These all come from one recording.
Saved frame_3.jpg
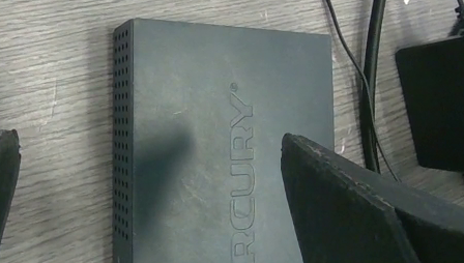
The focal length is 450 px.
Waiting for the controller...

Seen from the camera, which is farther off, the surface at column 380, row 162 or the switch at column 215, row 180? The surface at column 380, row 162
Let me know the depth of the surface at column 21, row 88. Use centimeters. Around 16.8 cm
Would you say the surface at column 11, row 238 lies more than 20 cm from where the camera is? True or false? False
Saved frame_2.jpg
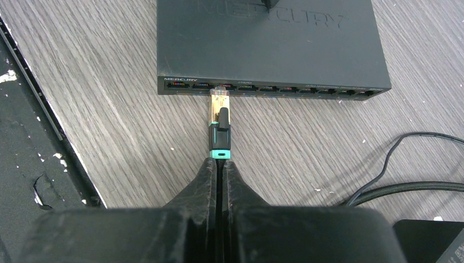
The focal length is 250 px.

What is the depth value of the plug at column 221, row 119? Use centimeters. Around 14.1 cm
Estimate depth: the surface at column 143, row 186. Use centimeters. Around 13.8 cm
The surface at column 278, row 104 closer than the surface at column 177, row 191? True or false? False
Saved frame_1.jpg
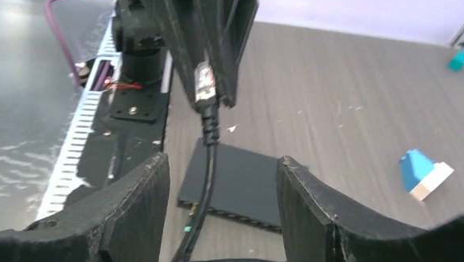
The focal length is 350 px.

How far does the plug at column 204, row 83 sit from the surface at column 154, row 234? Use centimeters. Around 9.2 cm
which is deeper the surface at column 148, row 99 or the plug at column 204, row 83 The surface at column 148, row 99
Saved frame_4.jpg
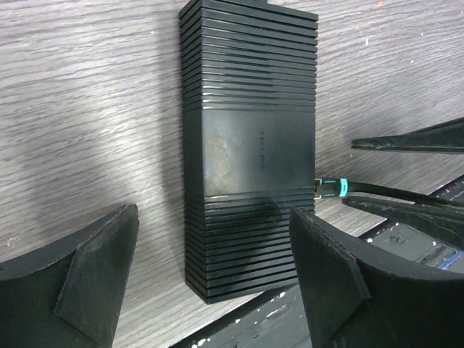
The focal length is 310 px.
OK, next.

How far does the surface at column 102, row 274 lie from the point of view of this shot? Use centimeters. Around 10.3 cm
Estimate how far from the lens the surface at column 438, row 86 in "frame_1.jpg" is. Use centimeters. Around 70.4 cm
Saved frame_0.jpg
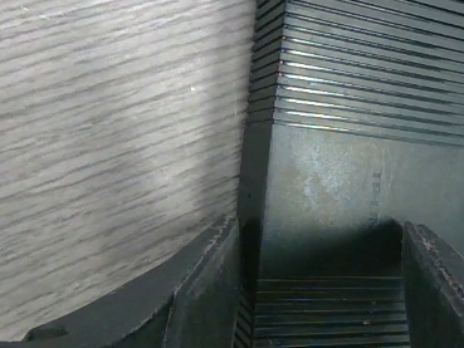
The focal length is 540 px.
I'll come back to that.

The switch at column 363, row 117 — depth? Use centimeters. Around 14.1 cm
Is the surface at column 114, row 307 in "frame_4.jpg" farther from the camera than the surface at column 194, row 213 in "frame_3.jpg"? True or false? False
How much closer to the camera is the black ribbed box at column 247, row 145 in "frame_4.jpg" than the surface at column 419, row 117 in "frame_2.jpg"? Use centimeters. 6.1 cm
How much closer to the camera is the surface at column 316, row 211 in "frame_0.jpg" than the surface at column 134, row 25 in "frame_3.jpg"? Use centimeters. 2.8 cm
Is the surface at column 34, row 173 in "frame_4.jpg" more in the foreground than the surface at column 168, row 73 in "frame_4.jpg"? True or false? True
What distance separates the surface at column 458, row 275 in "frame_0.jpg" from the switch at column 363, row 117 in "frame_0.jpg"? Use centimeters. Around 5.7 cm
